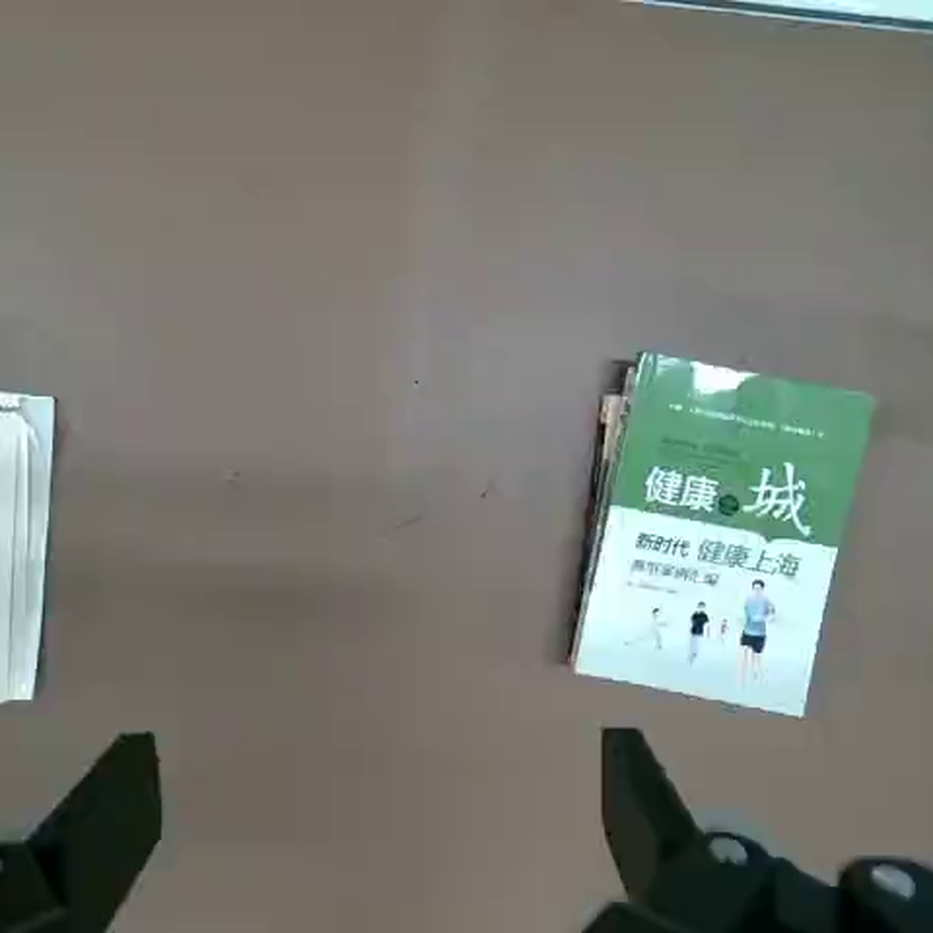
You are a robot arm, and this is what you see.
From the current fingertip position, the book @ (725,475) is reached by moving 0.22m to the right, 0.01m up and 0.39m forward.
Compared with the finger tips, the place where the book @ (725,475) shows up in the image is higher.
